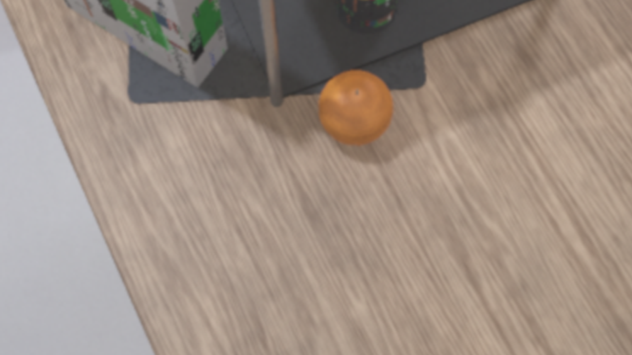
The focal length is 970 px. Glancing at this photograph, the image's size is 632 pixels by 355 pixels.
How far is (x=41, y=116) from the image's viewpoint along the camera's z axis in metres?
1.934

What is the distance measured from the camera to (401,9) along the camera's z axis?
1.049 meters

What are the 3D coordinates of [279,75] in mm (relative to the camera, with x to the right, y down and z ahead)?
(-36, -101, 950)

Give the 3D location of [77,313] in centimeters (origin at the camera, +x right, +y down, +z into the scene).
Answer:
(-44.7, 25.3, 180.7)

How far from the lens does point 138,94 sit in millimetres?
1024

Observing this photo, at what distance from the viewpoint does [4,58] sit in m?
1.975

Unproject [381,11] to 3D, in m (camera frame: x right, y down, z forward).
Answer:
(0.067, -0.172, 0.995)

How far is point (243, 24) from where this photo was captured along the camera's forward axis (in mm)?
1043

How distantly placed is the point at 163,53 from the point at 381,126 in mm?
238

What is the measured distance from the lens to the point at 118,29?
3.339 ft

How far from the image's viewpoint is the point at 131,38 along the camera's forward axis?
1.015 metres

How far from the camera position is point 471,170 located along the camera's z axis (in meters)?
0.998

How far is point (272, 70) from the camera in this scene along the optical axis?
93.3cm
